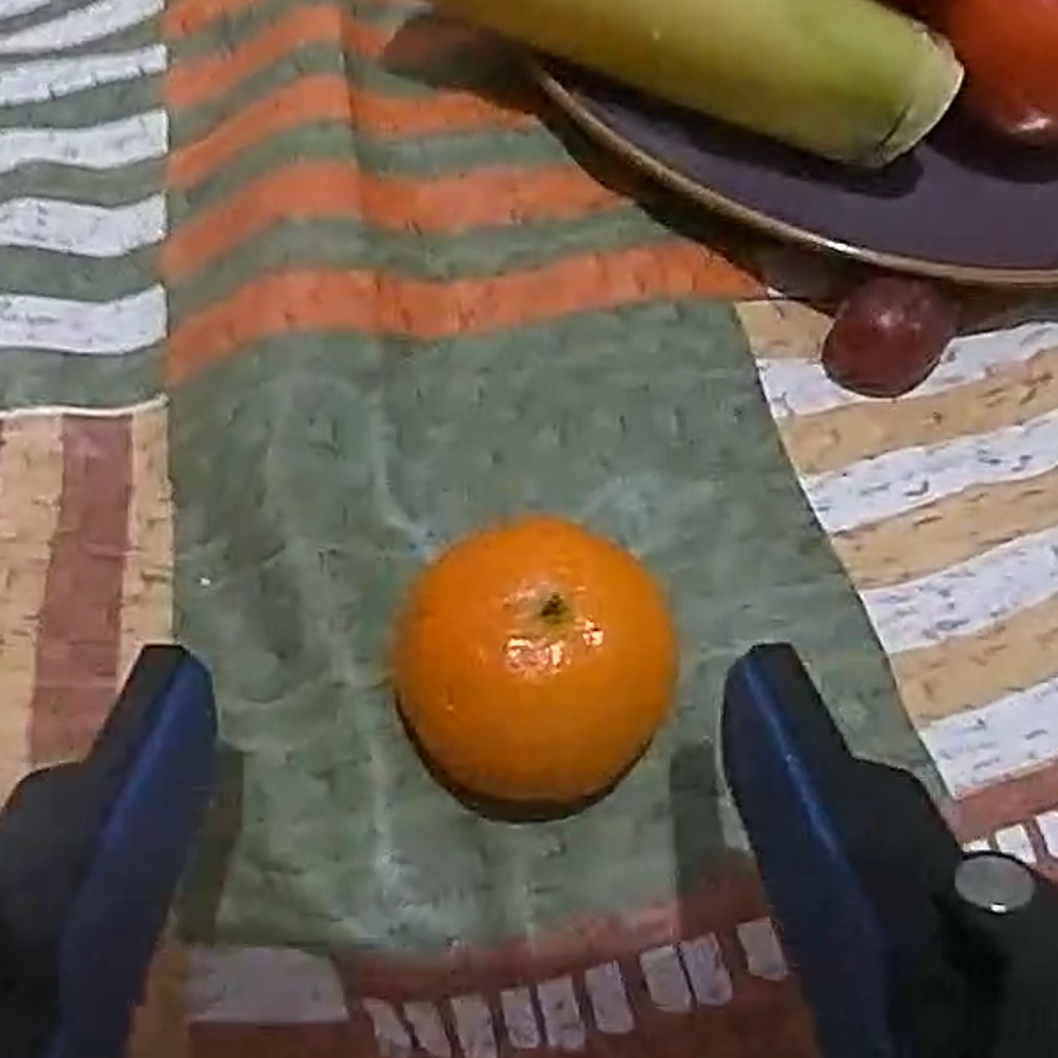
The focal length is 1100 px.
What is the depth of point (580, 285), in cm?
19.9
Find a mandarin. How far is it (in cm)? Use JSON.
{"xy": [532, 664], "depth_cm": 13.1}
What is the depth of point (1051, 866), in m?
0.130
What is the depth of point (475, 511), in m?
0.172
